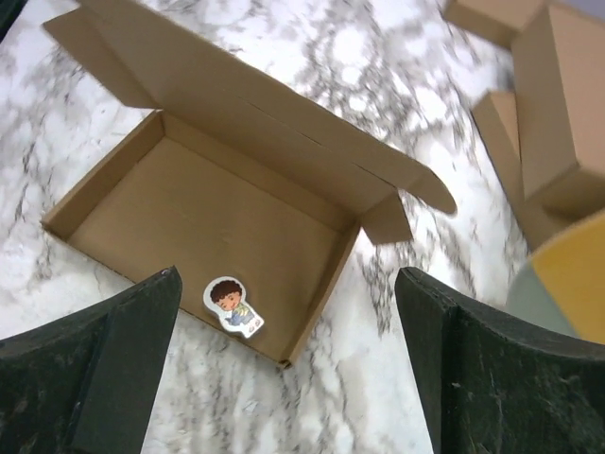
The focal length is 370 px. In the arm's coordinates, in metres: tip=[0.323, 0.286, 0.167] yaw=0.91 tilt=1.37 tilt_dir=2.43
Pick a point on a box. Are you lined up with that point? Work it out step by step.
Box: pixel (189, 213)
Going straight down, the gripper lands at: (240, 344)
Gap right in the image ≈ -0.051 m
Gap up in the image ≈ 0.106 m
Image right, in the arm's axes = (cos(yaw), sin(yaw)) = (cos(0.91), sin(0.91)) = (0.614, 0.790)
Image up, in the arm's axes = (-sin(yaw), cos(yaw)) = (-0.790, 0.614)
Move = gap right · image right + gap up · image up = -0.051 · (0.614, 0.790) + 0.106 · (-0.790, 0.614) = (-0.115, 0.025) m
Target = tip + move = (0.323, 0.286) + (-0.115, 0.025) = (0.208, 0.311) m
Distance to move = √((-0.115)² + 0.025²) = 0.118 m
Lined up (within 0.02 m)? 0.118 ≥ 0.02, so no
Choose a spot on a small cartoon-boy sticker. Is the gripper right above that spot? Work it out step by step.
Small cartoon-boy sticker: pixel (232, 306)
Going straight down, the gripper lands at: (240, 344)
Gap right in the image ≈ -0.010 m
Gap up in the image ≈ 0.024 m
Image right, in the arm's axes = (cos(yaw), sin(yaw)) = (cos(0.91), sin(0.91)) = (0.614, 0.790)
Image up, in the arm's axes = (-sin(yaw), cos(yaw)) = (-0.790, 0.614)
Move = gap right · image right + gap up · image up = -0.010 · (0.614, 0.790) + 0.024 · (-0.790, 0.614) = (-0.025, 0.007) m
Target = tip + move = (0.323, 0.286) + (-0.025, 0.007) = (0.298, 0.293) m
Distance to move = √((-0.025)² + 0.007²) = 0.026 m
Lined up (within 0.02 m)? 0.026 ≥ 0.02, so no
